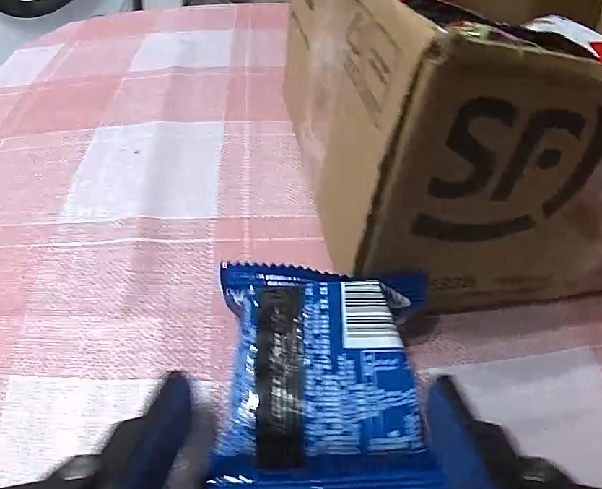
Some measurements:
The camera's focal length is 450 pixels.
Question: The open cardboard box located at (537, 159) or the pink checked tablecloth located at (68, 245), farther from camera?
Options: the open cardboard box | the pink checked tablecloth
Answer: the pink checked tablecloth

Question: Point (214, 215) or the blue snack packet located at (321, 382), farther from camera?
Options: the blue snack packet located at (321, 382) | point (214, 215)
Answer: point (214, 215)

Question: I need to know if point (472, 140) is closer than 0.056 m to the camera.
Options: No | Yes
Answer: No

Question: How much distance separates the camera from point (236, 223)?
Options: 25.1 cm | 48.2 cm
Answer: 25.1 cm

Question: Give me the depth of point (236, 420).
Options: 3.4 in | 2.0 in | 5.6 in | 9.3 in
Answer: 5.6 in

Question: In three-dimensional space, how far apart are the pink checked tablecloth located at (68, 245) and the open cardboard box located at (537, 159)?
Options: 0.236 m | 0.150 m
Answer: 0.236 m

